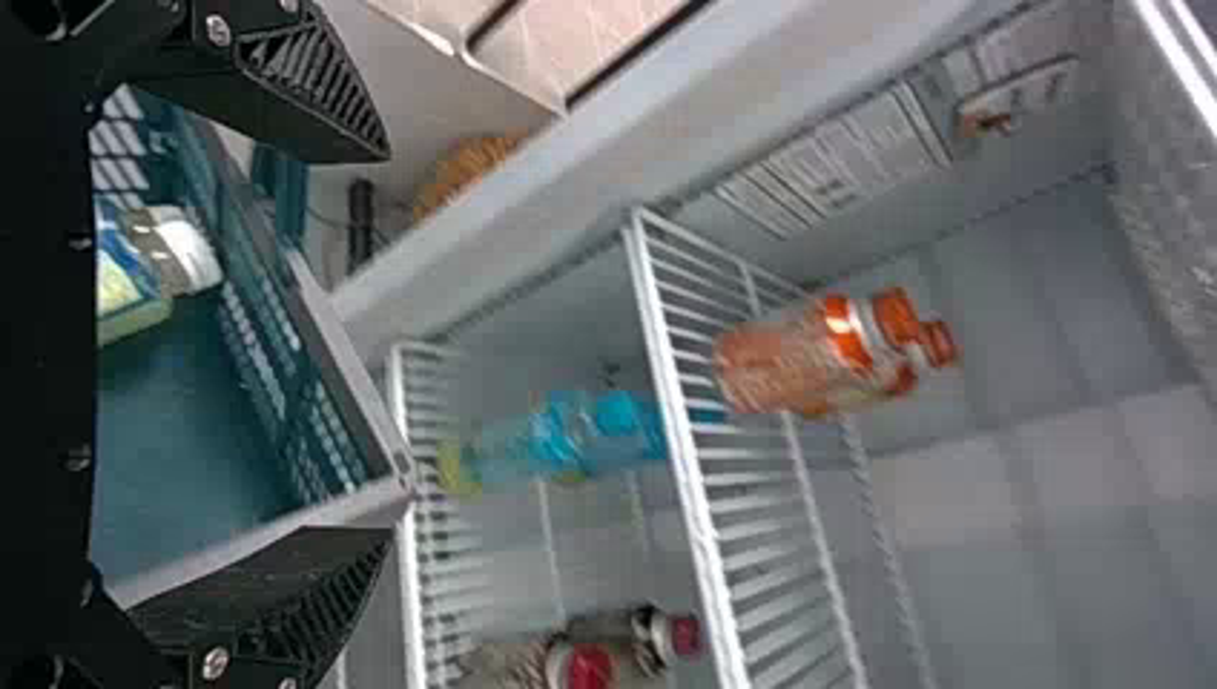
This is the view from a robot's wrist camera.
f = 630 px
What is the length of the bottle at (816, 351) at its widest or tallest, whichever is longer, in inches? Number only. 5.1
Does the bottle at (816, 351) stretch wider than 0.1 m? No.
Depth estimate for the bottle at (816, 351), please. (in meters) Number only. 0.392
